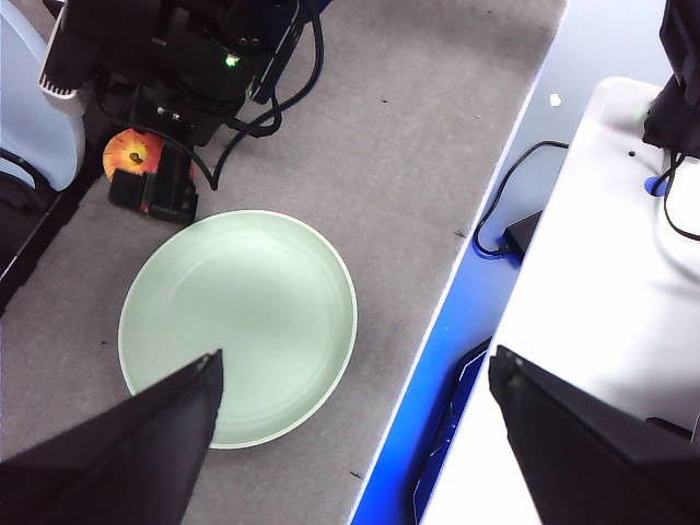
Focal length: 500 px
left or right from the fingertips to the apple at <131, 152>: left
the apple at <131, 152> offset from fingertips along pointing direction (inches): 12.7
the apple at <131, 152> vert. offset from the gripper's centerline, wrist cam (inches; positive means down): -0.4
